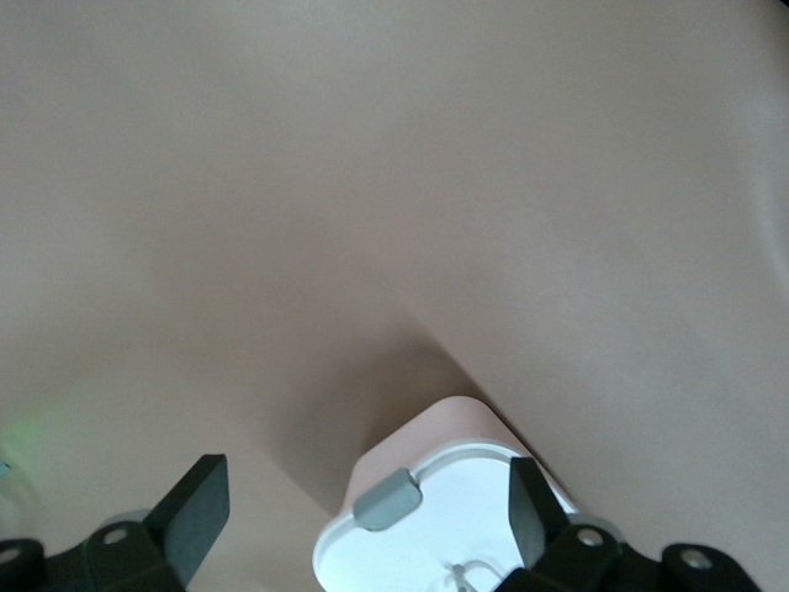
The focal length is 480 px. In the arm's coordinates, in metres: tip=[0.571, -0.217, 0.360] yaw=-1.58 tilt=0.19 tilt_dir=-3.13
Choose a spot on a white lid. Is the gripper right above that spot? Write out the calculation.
White lid: at (456, 539)
Spot straight below the gripper: (386, 264)
Error right in the image ≈ 0.060 m
Error up in the image ≈ -0.224 m
Image right, in the arm's axes = (cos(yaw), sin(yaw)) = (cos(-1.58), sin(-1.58)) = (-0.009, -1.000)
Image up, in the arm's axes = (-sin(yaw), cos(yaw)) = (1.000, -0.009)
Move = error right × image right + error up × image up = 0.060 × (-0.009, -1.000) + (-0.224) × (1.000, -0.009) = (-0.225, -0.058) m
Goal = tip + move = (0.571, -0.217) + (-0.225, -0.058) = (0.346, -0.275) m
Length of the move = √((-0.225)² + (-0.058)²) = 0.232 m
Lined up (within 0.02 m)? 0.232 ≥ 0.02, so no
